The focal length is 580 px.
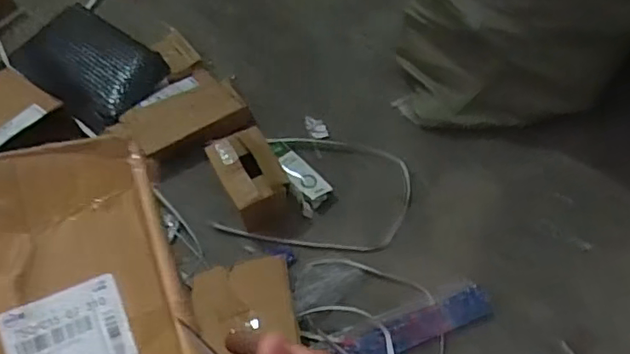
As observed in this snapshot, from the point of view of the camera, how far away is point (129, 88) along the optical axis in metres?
1.090

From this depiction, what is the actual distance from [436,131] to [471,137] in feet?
0.210

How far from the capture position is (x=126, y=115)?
41.35 inches

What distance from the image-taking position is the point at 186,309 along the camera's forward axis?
39.4 centimetres

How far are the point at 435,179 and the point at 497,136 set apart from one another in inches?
5.33

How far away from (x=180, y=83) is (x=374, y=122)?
1.279 ft

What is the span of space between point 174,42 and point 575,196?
81.6 cm

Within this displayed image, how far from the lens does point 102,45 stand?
1.166 metres

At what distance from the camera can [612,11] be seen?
871 mm

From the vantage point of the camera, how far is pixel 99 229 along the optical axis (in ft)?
1.330

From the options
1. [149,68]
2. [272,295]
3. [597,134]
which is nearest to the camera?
[272,295]

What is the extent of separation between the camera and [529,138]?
3.319 ft

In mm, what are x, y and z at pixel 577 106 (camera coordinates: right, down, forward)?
(439, -117, 962)

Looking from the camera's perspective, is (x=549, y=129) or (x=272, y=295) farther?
(x=549, y=129)

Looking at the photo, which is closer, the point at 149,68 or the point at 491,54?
the point at 491,54

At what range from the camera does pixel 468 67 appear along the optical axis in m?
1.022

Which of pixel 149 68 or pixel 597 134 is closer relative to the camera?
pixel 597 134

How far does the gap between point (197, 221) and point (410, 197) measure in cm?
37.2

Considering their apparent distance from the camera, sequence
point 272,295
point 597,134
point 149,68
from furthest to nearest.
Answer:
point 149,68, point 597,134, point 272,295

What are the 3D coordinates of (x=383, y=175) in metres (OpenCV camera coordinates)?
(0.122, -0.002, 1.023)

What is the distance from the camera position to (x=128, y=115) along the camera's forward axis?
3.444 ft

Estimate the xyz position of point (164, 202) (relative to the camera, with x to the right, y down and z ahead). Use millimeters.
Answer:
(-255, 44, 978)

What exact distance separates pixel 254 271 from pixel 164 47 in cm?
54.1
